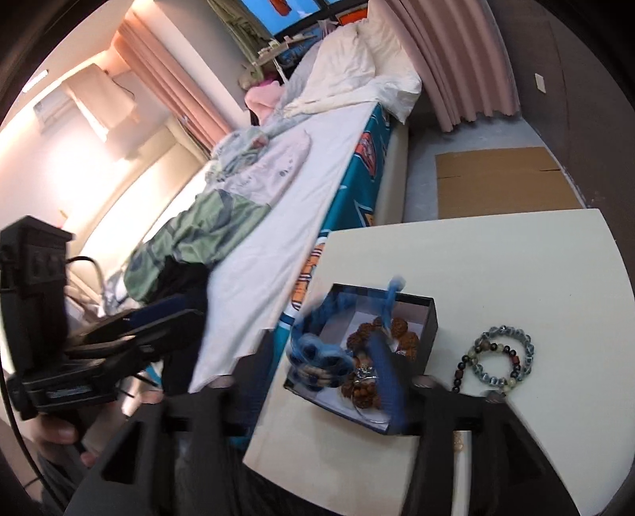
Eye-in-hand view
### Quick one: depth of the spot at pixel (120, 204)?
1480 mm

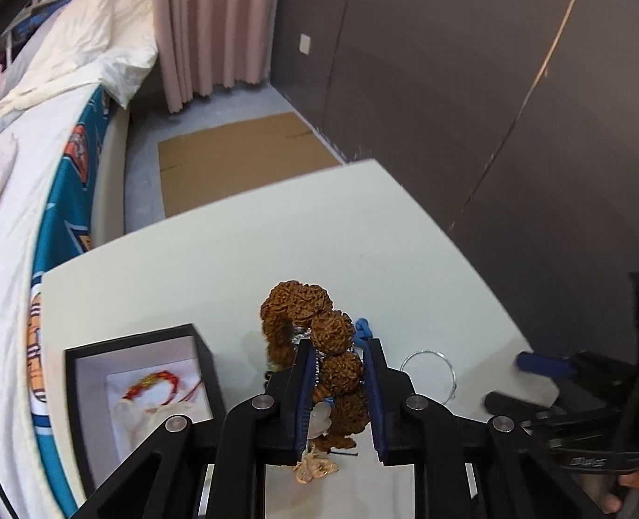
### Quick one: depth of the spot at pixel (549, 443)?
95 mm

